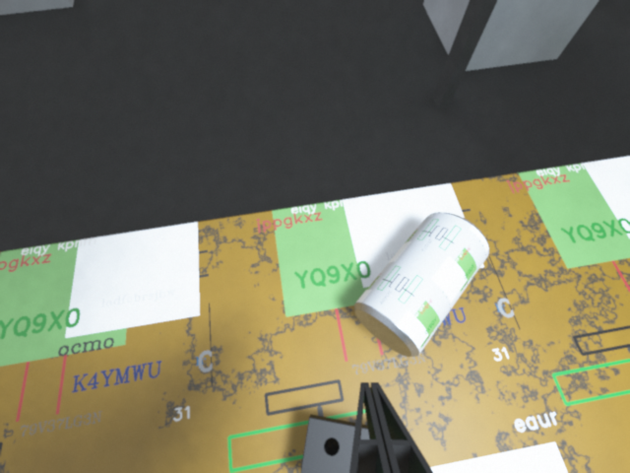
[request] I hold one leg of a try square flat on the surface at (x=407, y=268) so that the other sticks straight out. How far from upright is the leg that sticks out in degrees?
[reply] approximately 31 degrees
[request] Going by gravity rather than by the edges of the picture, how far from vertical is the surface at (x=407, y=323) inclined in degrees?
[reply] approximately 74 degrees
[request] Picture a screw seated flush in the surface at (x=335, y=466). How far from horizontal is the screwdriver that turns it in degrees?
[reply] approximately 90 degrees
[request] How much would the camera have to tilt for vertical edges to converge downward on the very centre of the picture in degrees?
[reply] approximately 25 degrees
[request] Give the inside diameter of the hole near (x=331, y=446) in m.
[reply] approximately 0.01 meters
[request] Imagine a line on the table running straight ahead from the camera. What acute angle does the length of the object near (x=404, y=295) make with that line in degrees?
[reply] approximately 42 degrees
